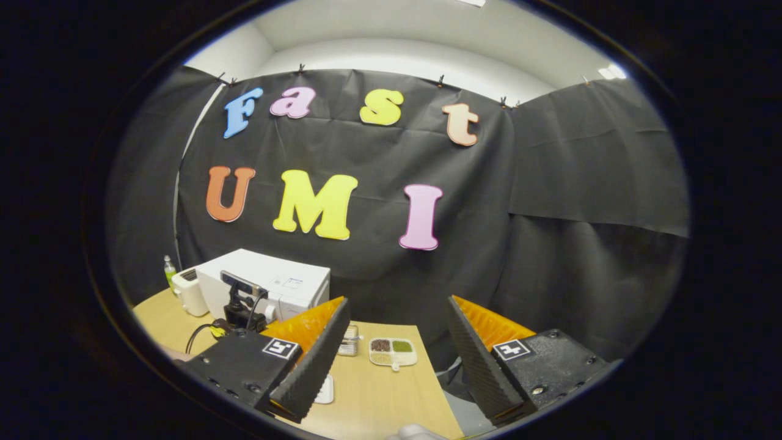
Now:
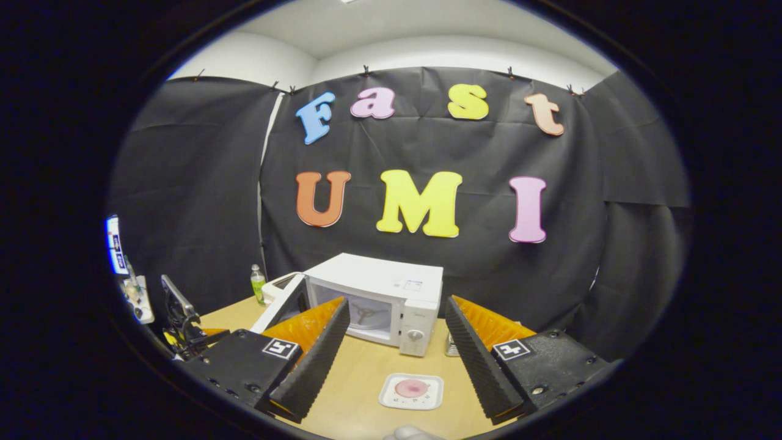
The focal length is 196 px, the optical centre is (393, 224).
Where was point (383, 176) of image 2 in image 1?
[284, 175]
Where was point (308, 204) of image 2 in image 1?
[215, 198]
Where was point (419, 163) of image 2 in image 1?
[319, 165]
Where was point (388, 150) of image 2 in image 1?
[293, 150]
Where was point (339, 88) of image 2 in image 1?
[270, 85]
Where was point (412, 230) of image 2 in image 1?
[305, 230]
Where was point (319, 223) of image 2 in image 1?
[223, 218]
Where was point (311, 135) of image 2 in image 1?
[231, 129]
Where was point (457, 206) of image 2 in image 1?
[349, 209]
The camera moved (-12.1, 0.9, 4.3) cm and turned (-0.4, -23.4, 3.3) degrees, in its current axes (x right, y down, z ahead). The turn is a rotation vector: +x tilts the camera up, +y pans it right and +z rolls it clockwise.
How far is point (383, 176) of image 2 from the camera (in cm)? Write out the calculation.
Same point in image 1: (284, 175)
Lens distortion: too large to triangulate
Estimated depth ≈ 83.8 cm
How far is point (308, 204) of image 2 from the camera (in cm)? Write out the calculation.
Same point in image 1: (215, 198)
Lens distortion: too large to triangulate
Estimated depth ≈ 92.7 cm
